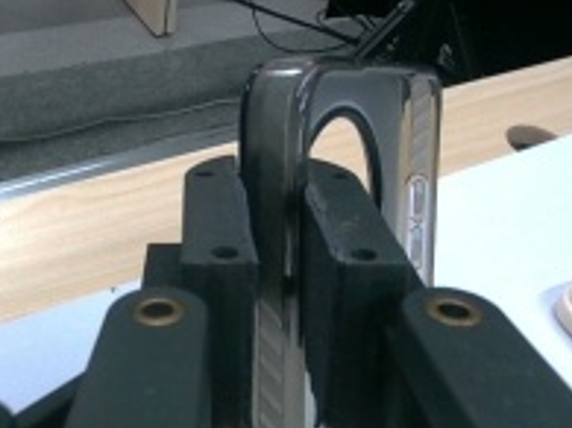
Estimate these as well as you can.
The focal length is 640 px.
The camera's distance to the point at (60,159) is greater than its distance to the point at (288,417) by 1217 millimetres.
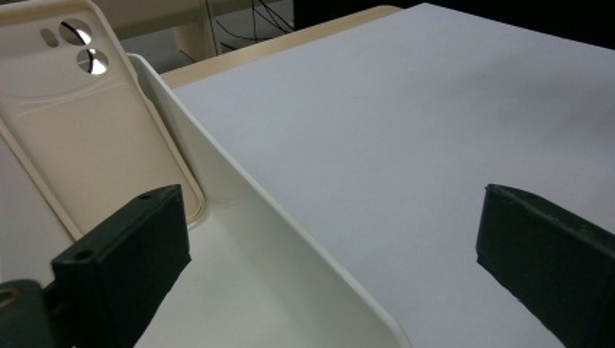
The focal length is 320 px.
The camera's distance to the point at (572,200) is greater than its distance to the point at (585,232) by 188 millimetres.
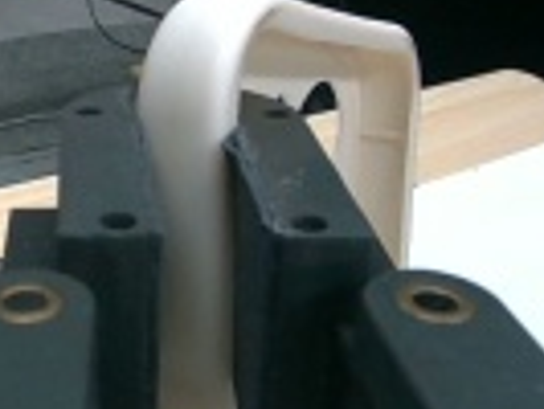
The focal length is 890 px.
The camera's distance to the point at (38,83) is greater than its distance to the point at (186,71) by 1565 millimetres.
